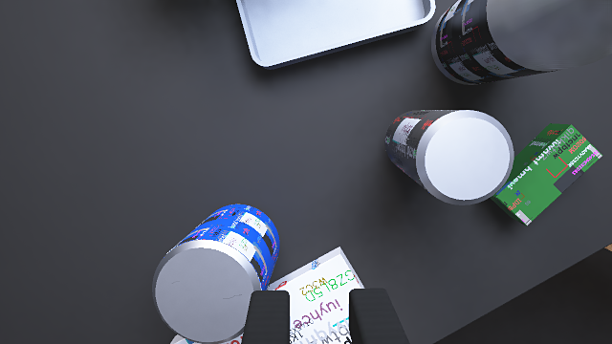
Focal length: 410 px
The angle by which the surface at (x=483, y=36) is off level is 90 deg.
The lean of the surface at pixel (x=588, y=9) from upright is 28 deg.
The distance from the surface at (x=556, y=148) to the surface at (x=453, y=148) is 5.9 inches.
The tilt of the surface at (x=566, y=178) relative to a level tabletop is 0 deg.
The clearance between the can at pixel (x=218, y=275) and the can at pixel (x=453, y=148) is 4.6 inches.
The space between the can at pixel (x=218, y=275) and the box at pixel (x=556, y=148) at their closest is 7.2 inches.
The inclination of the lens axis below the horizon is 81 deg.
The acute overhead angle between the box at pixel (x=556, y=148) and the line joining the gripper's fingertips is 47 deg.
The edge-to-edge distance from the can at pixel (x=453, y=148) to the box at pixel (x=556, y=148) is 1.8 inches.
